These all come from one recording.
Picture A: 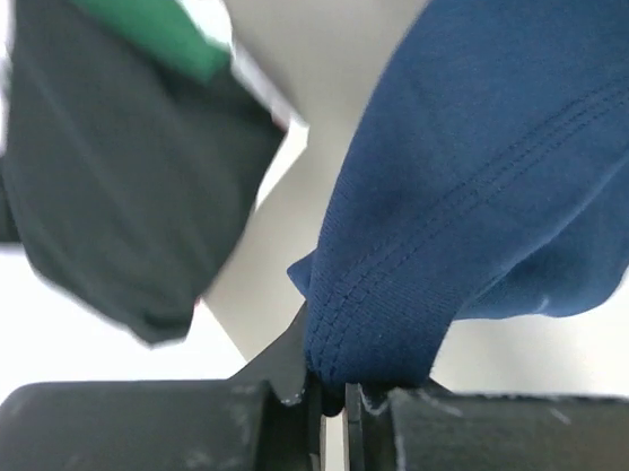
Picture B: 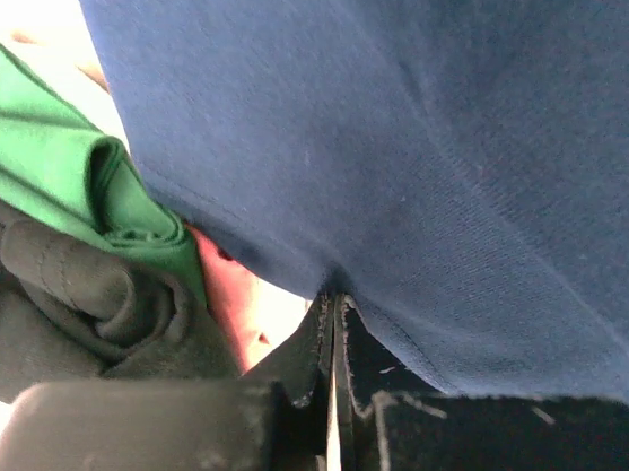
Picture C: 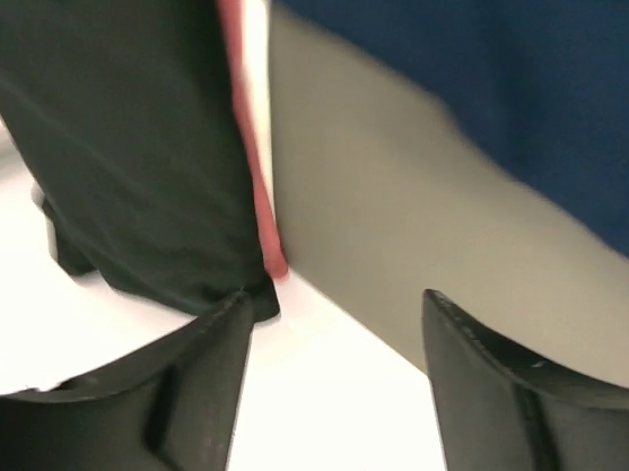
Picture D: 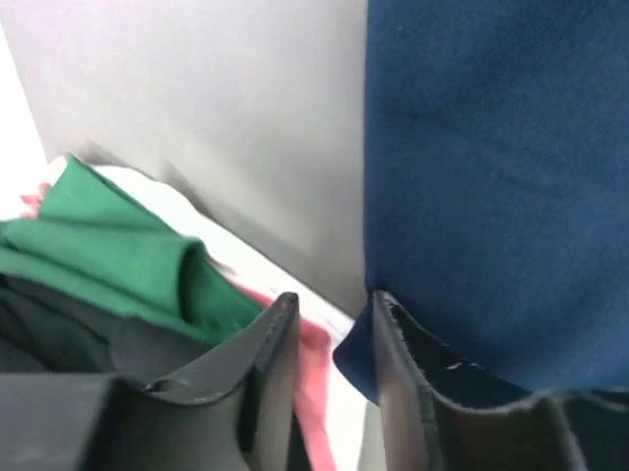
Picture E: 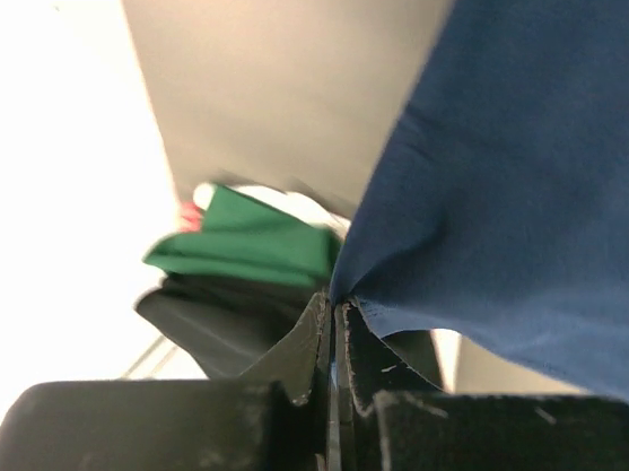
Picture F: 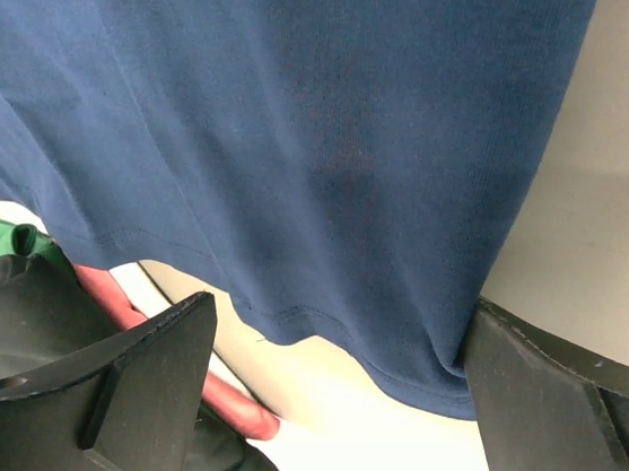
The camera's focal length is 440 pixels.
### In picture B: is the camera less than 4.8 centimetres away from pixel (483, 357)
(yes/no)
no

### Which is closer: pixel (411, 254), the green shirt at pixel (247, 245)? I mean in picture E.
pixel (411, 254)

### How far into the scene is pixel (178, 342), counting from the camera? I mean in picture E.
~29.0 centimetres

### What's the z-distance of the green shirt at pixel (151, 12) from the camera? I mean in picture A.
~31.3 centimetres

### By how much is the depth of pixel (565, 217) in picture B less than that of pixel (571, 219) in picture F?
3.0 centimetres

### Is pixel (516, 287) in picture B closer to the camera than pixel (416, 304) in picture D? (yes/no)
yes

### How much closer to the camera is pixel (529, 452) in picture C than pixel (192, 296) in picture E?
20.6 centimetres

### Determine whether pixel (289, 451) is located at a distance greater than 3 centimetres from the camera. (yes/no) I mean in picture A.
yes

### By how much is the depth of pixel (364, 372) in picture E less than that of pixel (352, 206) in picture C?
22.0 centimetres

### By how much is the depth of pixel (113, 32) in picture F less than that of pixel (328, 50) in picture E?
6.8 centimetres

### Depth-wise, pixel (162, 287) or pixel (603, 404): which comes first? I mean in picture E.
pixel (603, 404)

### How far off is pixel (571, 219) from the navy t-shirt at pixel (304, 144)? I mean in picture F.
~7.1 centimetres

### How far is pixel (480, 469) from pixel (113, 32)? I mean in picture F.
~26.6 centimetres

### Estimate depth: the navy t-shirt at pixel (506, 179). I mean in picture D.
~9.6 centimetres

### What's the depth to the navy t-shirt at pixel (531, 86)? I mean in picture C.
~19.0 centimetres

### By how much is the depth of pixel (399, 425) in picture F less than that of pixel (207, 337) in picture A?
22.7 centimetres

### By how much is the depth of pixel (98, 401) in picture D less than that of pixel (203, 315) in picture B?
9.5 centimetres

